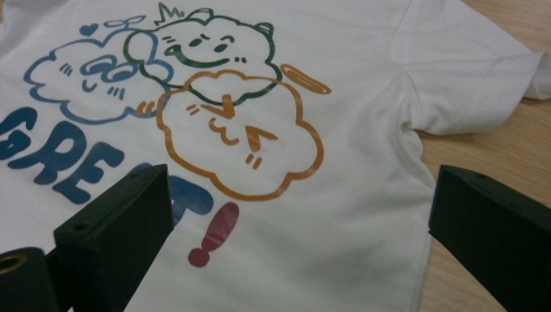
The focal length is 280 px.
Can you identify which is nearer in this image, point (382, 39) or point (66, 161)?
point (66, 161)

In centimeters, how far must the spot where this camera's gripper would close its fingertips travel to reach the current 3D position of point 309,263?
4.9

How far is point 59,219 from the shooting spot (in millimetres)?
144

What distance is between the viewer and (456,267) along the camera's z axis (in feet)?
0.430

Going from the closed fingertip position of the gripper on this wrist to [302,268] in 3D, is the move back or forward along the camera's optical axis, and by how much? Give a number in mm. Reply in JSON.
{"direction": "forward", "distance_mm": 20}

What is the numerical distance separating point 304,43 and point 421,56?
0.085m

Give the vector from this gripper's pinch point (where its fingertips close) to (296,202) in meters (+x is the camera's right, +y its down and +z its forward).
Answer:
(0.003, 0.018, 0.036)

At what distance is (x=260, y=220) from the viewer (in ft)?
0.473

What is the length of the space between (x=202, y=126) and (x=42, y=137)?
9.8 cm

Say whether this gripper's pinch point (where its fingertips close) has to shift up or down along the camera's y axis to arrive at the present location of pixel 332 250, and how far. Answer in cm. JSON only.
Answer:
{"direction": "down", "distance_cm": 3.9}

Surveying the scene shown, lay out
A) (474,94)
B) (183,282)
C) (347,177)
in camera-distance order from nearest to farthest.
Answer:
(183,282), (347,177), (474,94)

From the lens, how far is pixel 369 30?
0.714 ft

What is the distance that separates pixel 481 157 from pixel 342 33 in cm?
12.9

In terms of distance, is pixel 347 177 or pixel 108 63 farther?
pixel 108 63

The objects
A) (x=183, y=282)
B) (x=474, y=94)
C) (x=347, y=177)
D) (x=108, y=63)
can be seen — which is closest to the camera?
(x=183, y=282)

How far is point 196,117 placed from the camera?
17.5cm

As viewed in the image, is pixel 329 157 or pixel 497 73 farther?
pixel 497 73

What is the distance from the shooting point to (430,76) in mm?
191

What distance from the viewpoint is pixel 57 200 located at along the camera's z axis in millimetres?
149

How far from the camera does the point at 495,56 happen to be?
200 millimetres

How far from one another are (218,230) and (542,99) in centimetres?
21.6

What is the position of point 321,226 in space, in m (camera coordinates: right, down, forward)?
(0.023, 0.036, 0.142)

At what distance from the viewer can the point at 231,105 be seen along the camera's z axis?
0.599 feet

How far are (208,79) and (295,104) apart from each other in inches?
2.49

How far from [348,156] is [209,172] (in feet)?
0.258

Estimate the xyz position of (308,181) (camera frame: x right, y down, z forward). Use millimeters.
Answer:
(18, 14, 155)

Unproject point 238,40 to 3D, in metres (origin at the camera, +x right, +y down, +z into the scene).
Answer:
(-0.028, -0.087, 0.215)
